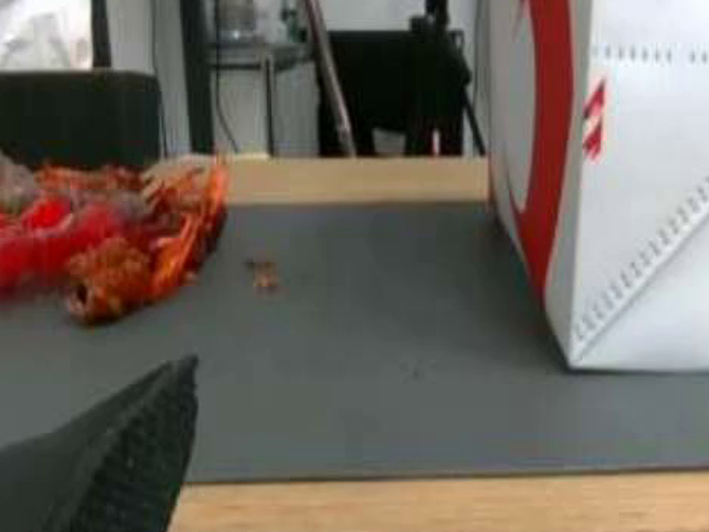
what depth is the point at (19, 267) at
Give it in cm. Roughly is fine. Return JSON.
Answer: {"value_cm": 43}
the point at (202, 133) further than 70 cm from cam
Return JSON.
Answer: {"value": true}
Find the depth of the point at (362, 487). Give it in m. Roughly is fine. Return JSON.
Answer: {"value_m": 0.22}
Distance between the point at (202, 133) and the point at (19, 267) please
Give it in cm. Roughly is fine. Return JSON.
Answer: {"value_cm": 117}
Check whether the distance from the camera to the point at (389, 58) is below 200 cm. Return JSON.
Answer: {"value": false}
